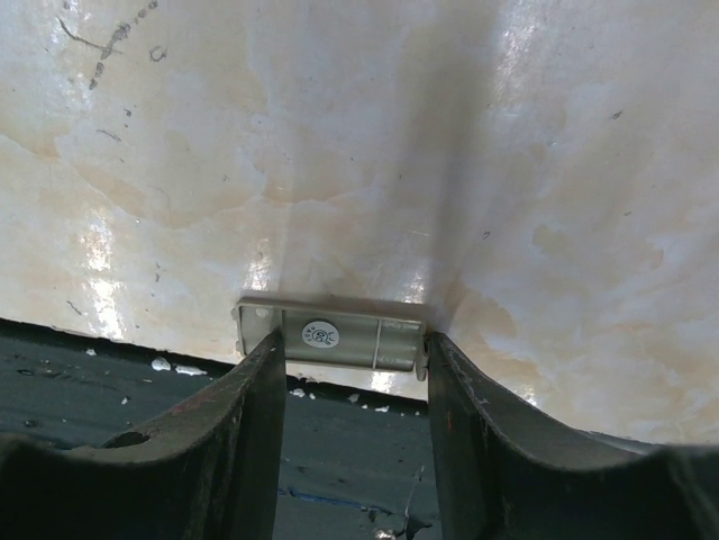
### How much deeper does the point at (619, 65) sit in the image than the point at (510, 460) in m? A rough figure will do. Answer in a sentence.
I'd say 0.03 metres.

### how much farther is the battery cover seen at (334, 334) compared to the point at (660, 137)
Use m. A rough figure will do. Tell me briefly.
Around 0.04 metres deeper.

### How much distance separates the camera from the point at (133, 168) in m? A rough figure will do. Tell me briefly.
Roughly 0.12 metres from the viewpoint.

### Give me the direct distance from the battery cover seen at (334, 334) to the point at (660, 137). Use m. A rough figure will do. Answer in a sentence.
The distance is about 0.10 metres.

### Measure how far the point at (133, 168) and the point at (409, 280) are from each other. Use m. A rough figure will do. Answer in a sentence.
The distance is about 0.08 metres.

